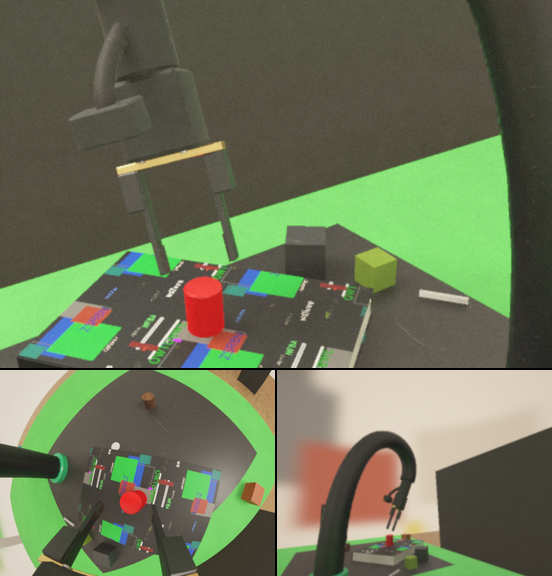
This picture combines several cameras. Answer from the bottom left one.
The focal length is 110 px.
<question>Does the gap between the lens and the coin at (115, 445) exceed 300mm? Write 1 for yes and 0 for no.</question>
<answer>0</answer>
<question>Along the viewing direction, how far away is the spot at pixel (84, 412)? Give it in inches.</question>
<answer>10.5</answer>
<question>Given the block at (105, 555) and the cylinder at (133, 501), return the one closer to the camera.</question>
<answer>cylinder</answer>
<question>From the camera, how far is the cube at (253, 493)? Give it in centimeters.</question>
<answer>10.9</answer>
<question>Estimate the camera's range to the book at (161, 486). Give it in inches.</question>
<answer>6.4</answer>
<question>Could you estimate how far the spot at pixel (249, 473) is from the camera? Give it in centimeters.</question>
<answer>14.1</answer>
